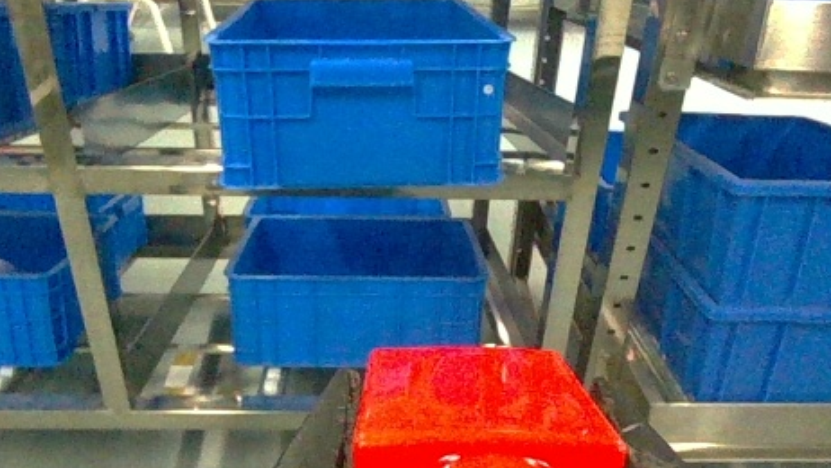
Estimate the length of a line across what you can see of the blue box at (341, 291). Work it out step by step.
Physical span ≈ 40.7 cm
Edges: (231, 291), (484, 291)
Apparent span = 484 − 231 = 253 px
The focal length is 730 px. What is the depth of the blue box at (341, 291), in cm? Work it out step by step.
Depth = focal length × physical span ÷ apparent span = 730 × 40.7 ÷ 253 = 117.4 cm
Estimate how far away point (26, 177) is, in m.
0.904
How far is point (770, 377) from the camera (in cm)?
101.8
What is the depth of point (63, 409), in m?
1.121
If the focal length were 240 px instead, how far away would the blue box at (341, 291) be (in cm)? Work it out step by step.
Depth = focal length × physical span ÷ apparent span = 240 × 40.7 ÷ 253 = 38.6 cm
